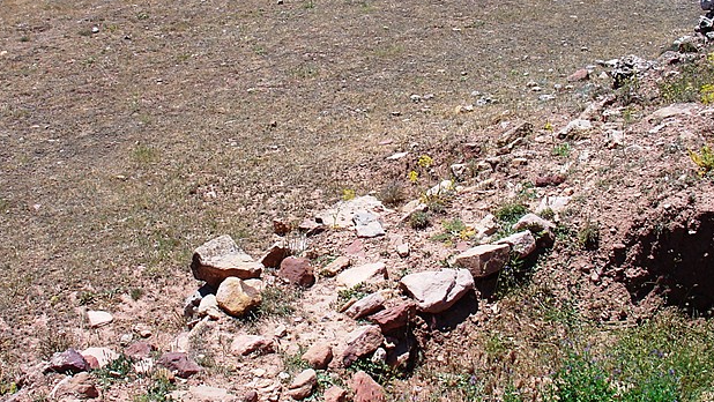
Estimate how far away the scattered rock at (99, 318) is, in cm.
607.0
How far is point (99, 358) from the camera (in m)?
5.375
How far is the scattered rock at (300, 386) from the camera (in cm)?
469.9
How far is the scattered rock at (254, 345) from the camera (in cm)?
525.4
